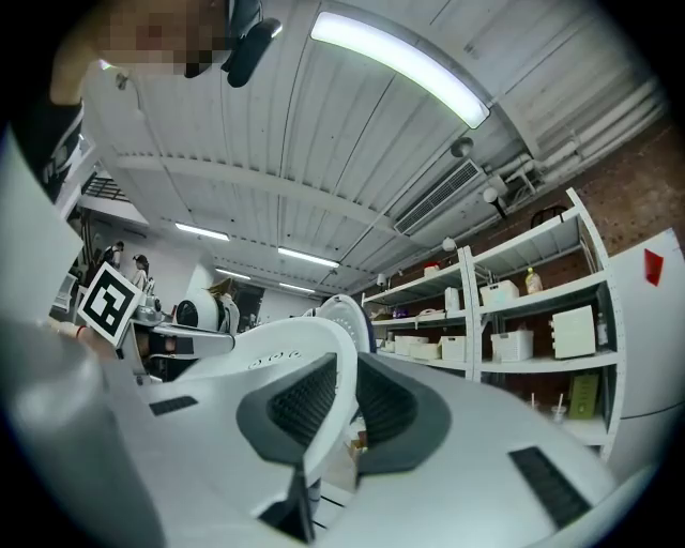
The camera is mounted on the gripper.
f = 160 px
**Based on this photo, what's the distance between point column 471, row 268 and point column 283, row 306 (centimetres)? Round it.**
Best guess: 535 centimetres.

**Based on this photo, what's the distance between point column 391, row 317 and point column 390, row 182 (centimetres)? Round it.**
Best guess: 190 centimetres.

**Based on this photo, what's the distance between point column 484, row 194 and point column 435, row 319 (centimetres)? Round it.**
Best guess: 126 centimetres.

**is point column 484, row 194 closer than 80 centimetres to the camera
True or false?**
False

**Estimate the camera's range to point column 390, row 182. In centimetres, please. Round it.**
171 centimetres or so.

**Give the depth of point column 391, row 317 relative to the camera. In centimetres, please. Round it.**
Its depth is about 243 centimetres.

